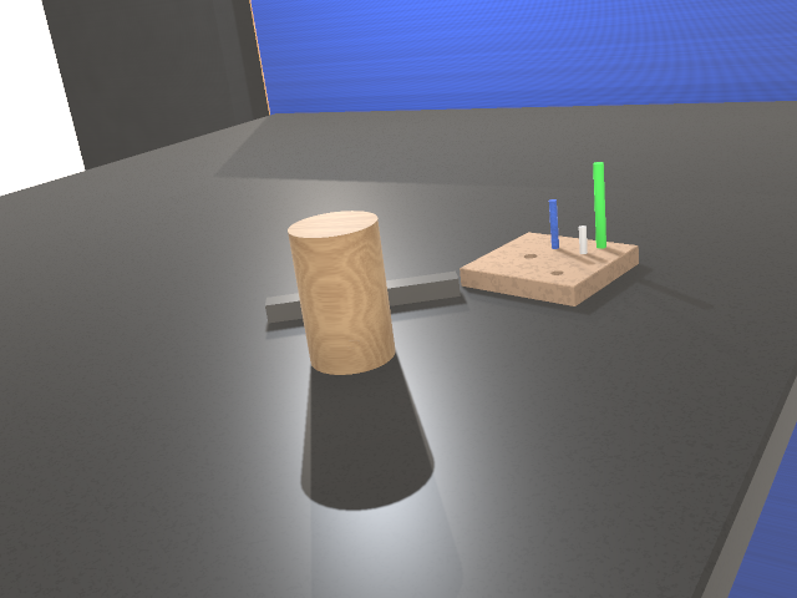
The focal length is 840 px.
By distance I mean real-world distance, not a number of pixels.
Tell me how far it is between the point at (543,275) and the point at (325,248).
14 centimeters

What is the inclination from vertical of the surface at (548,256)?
90 deg

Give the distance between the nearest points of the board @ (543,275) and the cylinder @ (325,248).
8 centimeters

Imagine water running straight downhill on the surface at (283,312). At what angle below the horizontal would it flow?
90 deg

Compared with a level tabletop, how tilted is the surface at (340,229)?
2 deg

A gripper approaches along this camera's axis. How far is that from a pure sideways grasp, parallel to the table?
21 deg

